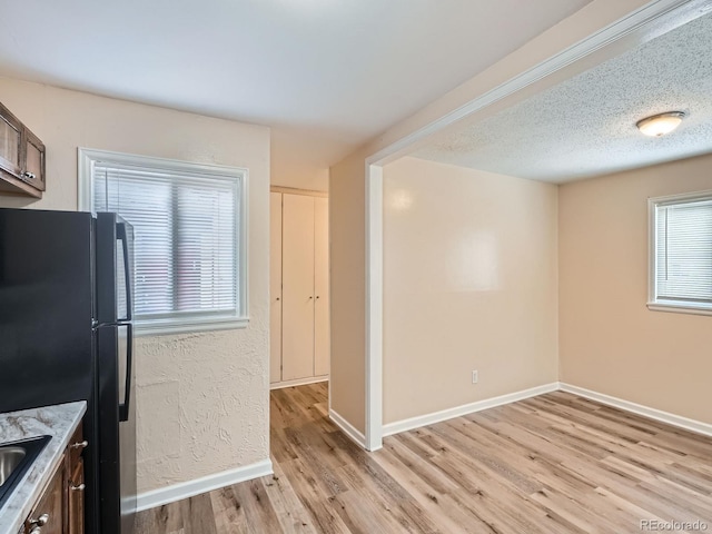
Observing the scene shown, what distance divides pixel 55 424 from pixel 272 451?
6.10 feet

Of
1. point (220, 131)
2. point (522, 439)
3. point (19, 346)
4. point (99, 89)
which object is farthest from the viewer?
point (522, 439)

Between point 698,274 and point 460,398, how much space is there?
98.2 inches

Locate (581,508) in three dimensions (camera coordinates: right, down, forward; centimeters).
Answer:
(140, 151, 217)

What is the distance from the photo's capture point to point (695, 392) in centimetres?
320

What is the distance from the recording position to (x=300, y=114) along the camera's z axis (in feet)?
7.61

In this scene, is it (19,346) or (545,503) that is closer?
(19,346)

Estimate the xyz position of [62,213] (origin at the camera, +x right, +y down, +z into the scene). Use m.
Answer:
(-1.24, -0.23, 1.47)

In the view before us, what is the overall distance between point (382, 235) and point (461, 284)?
111cm

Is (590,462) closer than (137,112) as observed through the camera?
No

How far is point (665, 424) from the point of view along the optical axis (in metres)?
3.34

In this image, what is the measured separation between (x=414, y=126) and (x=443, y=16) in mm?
922

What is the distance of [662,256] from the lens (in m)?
3.47

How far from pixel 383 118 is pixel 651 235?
3045 mm

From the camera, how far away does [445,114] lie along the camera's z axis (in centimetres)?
206

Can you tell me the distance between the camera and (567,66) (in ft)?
4.70

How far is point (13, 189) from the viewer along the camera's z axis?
176 cm

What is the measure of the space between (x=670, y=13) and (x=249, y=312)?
2.51 m

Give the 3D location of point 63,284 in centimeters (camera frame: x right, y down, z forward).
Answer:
(-124, 7, 149)

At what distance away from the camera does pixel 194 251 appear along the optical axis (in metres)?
2.34

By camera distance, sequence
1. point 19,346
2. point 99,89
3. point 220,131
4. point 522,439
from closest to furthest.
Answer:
point 19,346
point 99,89
point 220,131
point 522,439

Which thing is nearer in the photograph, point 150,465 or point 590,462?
point 150,465

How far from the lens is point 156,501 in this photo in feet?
7.21
